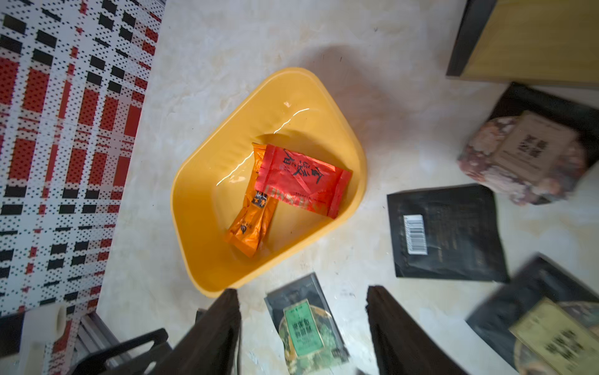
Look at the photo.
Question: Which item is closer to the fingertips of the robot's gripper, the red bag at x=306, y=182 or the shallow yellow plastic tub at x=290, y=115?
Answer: The red bag

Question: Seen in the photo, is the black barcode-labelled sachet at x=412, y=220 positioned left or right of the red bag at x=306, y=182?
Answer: Right

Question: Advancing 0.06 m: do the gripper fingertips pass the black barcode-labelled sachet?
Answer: No

